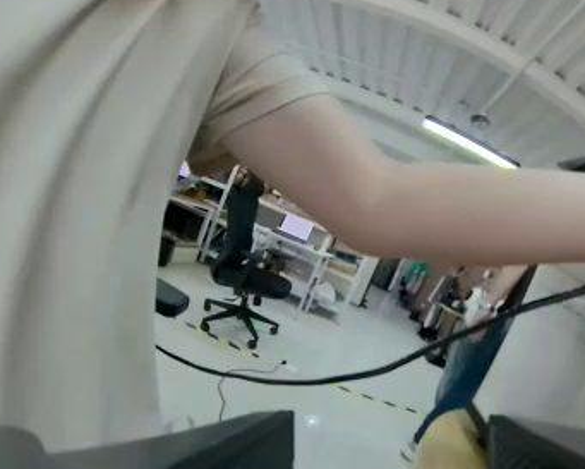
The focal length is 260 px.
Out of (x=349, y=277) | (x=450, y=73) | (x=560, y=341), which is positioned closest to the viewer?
(x=560, y=341)

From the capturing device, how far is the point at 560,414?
0.20m

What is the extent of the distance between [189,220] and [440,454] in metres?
3.53

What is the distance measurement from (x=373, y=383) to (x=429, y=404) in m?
0.52

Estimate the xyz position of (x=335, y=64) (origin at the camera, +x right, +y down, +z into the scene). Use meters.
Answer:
(0.385, -2.095, 3.037)

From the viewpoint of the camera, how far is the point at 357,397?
4.869 ft

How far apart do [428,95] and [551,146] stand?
1.50 m

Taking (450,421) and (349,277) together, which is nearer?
(450,421)

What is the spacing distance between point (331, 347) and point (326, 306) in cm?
96.1

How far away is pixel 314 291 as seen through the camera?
3.01m

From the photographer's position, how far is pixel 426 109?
286.2 centimetres

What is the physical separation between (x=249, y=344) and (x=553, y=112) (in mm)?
3225

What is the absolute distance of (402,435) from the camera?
116.4 cm

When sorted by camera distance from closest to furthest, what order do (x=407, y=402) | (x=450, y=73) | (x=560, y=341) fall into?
(x=560, y=341) < (x=407, y=402) < (x=450, y=73)

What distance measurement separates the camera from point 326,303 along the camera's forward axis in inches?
120.99

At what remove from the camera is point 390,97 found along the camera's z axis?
3.08 metres

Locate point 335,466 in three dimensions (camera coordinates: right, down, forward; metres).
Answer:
(0.115, 1.050, 0.899)

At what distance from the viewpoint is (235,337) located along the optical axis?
72.31 inches

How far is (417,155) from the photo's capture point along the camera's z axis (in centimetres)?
324.1

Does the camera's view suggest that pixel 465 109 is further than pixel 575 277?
Yes

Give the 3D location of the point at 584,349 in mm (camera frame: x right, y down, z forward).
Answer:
(462, 169, 212)

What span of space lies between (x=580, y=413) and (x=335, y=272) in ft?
9.38
